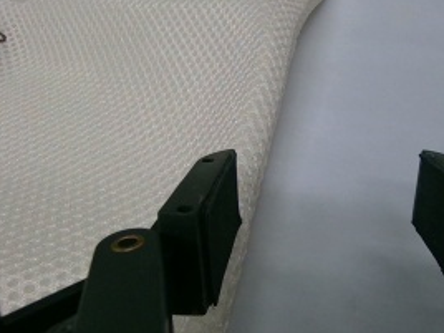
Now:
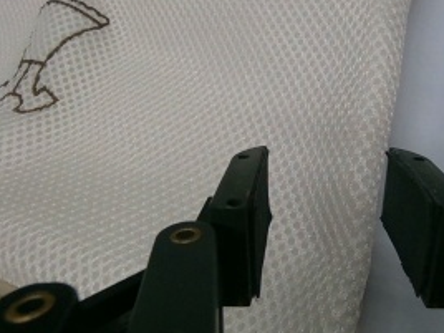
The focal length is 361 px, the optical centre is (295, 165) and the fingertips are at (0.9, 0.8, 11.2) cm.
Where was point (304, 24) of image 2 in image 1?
[198, 38]
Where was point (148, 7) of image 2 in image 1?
[48, 25]
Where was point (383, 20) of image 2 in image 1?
[269, 32]
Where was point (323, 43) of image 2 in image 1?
[215, 54]
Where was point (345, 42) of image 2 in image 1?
[235, 52]
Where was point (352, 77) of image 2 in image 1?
[240, 81]
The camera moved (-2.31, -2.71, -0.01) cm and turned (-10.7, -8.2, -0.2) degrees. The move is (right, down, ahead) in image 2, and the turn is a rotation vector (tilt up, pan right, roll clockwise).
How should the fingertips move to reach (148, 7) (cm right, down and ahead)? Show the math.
In image 1: (48, 25)
Lens distortion: small
Corrected for the turn = (48, 25) rotated by (10.7, 8.2, 0.2) degrees = (100, -44)
Shift in y = -44 - 7 = -51 px
Pixels from centre = -44 - 165 = -209 px
Depth = (focal length * move down - pixels from centre * move ahead) / shift = (361 * (-2.71) - (-209) * (-0.01)) / (-51) = (-978.31 - 2.09) / (-51) = -980.4 / (-51) = 19.2 cm
Right of the camera = (x - centre x) * depth / focal length = (148 - 295) * 19.2 / 361 = -7.8 cm
Down from the camera = (y - centre y) * depth / focal length = (7 - 165) * 19.2 / 361 = -8.4 cm
Offset = (right, down, depth) - fingertips = (-7.8, -8.4, 19.2) - (0.9, 0.8, 11.2) = (-8.7, -9.2, 8.0) cm
Between the fingers? no
